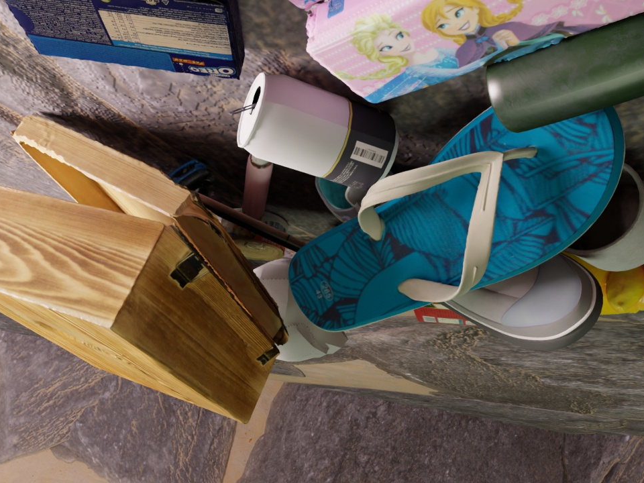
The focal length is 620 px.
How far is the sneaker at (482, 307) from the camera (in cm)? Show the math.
Edges: (326, 207), (602, 296)
Physical span across the line of sight ~ 25.3 cm
Span in pixels = sqrt((602 - 326)**2 + (296 - 207)**2) = 290 px
Depth = focal length * physical span / span in pixels = 620 * 25.3 / 290 = 54.1 cm
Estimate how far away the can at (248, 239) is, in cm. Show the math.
Edges: (220, 221), (286, 221)
Physical span across the line of sight ~ 8.3 cm
Span in pixels = 286 - 220 = 66 px
Depth = focal length * physical span / span in pixels = 620 * 8.3 / 66 = 78.0 cm
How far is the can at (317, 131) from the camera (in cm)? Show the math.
Edges: (237, 110), (395, 157)
Physical span across the line of sight ~ 12.7 cm
Span in pixels = sqrt((395 - 237)**2 + (157 - 110)**2) = 165 px
Depth = focal length * physical span / span in pixels = 620 * 12.7 / 165 = 47.7 cm
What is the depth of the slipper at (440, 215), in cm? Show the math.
Edges: (323, 330), (616, 111)
Physical span across the line of sight ~ 27.8 cm
Span in pixels = sqrt((616 - 323)**2 + (330 - 111)**2) = 366 px
Depth = focal length * physical span / span in pixels = 620 * 27.8 / 366 = 47.1 cm
